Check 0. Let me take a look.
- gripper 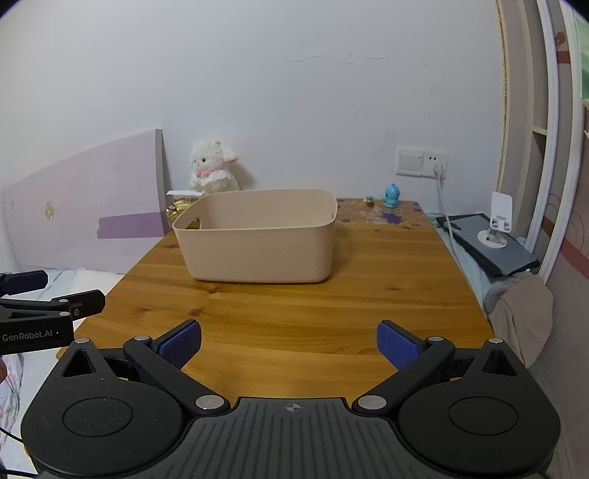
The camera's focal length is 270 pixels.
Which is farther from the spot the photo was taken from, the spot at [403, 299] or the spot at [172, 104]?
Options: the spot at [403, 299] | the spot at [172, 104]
the spot at [172, 104]
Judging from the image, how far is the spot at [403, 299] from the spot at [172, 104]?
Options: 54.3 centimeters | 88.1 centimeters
88.1 centimeters
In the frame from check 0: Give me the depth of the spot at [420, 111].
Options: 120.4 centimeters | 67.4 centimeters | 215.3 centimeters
67.4 centimeters
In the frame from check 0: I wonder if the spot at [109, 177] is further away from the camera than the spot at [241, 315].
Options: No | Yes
Yes
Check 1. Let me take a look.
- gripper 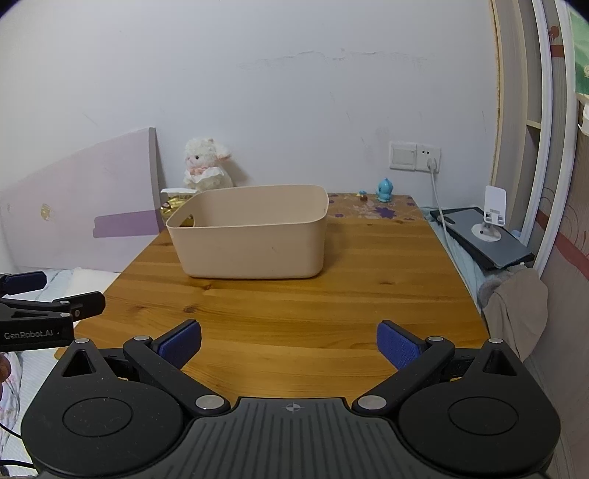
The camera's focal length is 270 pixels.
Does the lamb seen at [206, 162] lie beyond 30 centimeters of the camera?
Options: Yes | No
Yes
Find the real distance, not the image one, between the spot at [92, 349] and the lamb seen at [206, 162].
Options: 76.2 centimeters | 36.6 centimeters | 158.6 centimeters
76.2 centimeters
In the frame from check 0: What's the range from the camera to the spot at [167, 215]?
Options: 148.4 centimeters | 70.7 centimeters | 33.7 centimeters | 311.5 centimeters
70.7 centimeters
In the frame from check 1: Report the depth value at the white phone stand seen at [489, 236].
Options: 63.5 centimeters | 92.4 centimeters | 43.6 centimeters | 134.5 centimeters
63.5 centimeters
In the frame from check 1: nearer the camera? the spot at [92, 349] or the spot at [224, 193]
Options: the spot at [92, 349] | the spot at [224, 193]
the spot at [92, 349]
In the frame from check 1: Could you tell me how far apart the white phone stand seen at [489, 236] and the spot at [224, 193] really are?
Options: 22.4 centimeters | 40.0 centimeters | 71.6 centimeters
71.6 centimeters
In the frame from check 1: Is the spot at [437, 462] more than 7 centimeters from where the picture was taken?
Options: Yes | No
No
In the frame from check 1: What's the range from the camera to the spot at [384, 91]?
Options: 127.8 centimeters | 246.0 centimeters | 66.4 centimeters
66.4 centimeters
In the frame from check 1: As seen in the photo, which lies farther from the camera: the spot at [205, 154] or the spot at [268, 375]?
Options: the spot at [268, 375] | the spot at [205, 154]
the spot at [205, 154]
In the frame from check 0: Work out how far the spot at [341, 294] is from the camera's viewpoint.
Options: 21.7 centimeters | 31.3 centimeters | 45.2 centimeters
45.2 centimeters
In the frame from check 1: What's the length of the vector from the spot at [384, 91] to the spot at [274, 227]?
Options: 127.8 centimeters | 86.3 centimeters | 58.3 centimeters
58.3 centimeters
